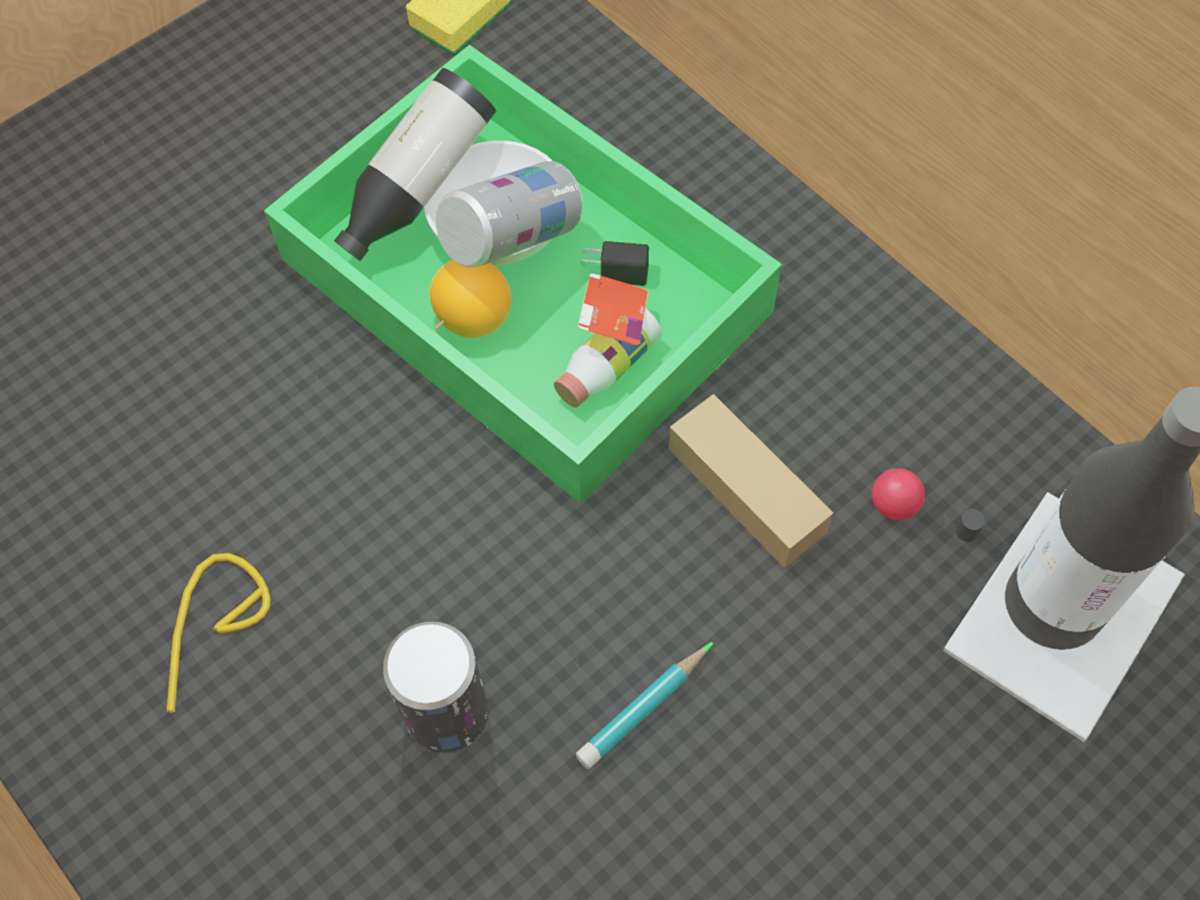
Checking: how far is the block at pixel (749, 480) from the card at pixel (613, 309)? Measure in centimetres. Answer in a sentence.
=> Between the block at pixel (749, 480) and the card at pixel (613, 309), the distance is 19.3 centimetres.
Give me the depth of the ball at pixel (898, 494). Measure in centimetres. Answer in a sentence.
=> Relative to the camera, the ball at pixel (898, 494) sits at a depth of 115.3 centimetres.
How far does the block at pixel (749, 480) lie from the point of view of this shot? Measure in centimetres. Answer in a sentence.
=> The distance between the camera and the block at pixel (749, 480) comes out to 116.1 centimetres.
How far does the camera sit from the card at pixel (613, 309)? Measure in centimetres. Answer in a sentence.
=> The camera sees the card at pixel (613, 309) at a depth of 121.8 centimetres.
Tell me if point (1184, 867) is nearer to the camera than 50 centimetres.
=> no
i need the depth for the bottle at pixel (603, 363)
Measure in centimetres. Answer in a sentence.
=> The camera is separated from the bottle at pixel (603, 363) by 121.2 centimetres.
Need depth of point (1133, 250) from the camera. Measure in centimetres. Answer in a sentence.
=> Point (1133, 250) has a depth from the camera of 227.7 centimetres.
